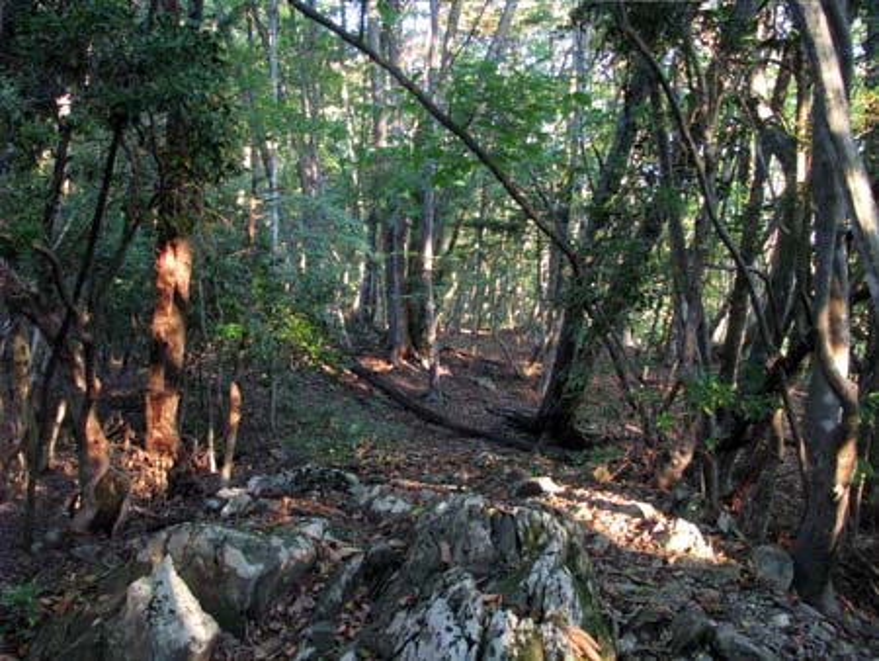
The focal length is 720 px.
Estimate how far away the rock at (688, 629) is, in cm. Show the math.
Edges: (691, 604), (691, 653)
Actual size ≈ 29.1 cm
Size in pixels = 653 − 604 = 49 px
Depth = focal length × actual size ÷ size in pixels = 720 × 29.1 ÷ 49 = 427.6 cm
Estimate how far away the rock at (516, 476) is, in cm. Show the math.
Edges: (505, 476), (530, 476)
Actual size ≈ 29.0 cm
Size in pixels = 530 − 505 = 25 px
Depth = focal length × actual size ÷ size in pixels = 720 × 29.0 ÷ 25 = 835.2 cm
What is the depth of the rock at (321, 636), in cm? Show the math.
Edges: (305, 636), (335, 636)
Actual size ≈ 18.6 cm
Size in pixels = 335 − 305 = 30 px
Depth = focal length × actual size ÷ size in pixels = 720 × 18.6 ÷ 30 = 446.4 cm
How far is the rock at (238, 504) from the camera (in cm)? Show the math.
Edges: (220, 514), (252, 498)
Actual size ≈ 35.1 cm
Size in pixels = √((252 − 220)² + (514 − 498)²) = 36 px
Depth = focal length × actual size ÷ size in pixels = 720 × 35.1 ÷ 36 = 702.0 cm
